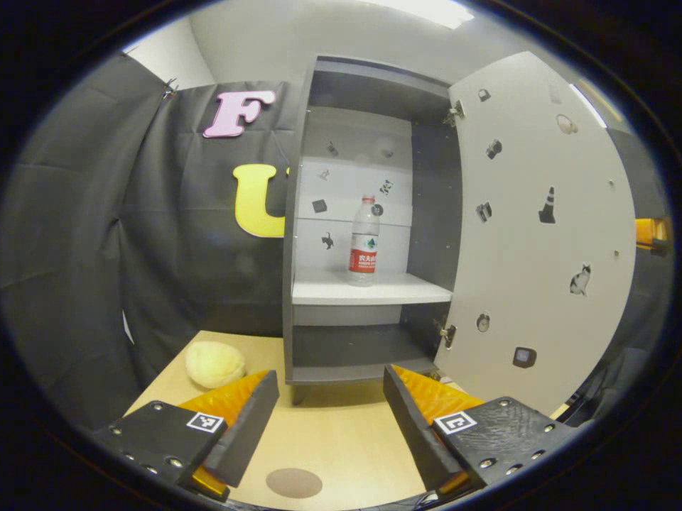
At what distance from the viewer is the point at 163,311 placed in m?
0.704

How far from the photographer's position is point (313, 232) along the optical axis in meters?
0.675

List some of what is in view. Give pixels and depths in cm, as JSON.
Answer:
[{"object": "bottle", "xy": [364, 240], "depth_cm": 51.2}]

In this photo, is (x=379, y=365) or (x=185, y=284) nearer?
(x=379, y=365)

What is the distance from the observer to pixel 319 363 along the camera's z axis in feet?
1.590

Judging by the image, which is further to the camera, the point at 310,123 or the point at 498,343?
the point at 310,123

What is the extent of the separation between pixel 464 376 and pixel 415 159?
722 mm

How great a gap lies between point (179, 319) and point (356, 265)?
0.780 meters

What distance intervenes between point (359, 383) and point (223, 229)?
0.749 metres

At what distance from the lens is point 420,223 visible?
0.662 metres

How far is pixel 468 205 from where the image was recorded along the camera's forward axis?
0.429m

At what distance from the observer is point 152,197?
2.127 feet

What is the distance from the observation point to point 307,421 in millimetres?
403

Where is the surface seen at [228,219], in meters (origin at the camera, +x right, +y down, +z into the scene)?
(-0.409, -0.151, 0.748)

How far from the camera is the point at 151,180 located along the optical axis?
2.098 feet

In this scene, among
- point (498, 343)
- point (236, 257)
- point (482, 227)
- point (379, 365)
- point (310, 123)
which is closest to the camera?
point (498, 343)

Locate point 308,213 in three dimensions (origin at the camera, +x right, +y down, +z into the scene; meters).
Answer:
(-0.096, -0.142, 0.664)

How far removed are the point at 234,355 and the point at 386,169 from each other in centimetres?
78.8
